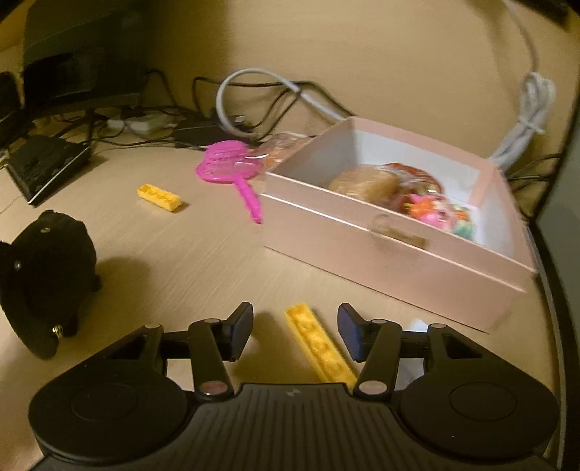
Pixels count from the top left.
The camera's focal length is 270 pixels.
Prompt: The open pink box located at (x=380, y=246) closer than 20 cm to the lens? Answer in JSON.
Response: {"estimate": true}

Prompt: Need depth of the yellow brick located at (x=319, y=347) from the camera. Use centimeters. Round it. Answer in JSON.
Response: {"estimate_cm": 15}

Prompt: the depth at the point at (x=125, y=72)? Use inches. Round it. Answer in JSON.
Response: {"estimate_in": 10}

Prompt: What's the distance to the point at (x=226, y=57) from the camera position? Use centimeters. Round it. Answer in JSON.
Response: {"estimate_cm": 34}

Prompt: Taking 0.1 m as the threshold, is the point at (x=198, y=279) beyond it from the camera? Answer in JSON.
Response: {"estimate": true}

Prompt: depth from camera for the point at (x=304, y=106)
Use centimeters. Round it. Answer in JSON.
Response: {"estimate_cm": 36}

